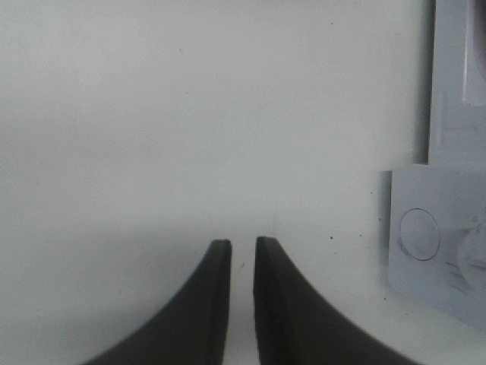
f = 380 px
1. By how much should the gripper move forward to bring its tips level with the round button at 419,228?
Looks like 5.0 in.
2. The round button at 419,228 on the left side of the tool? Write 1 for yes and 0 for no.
0
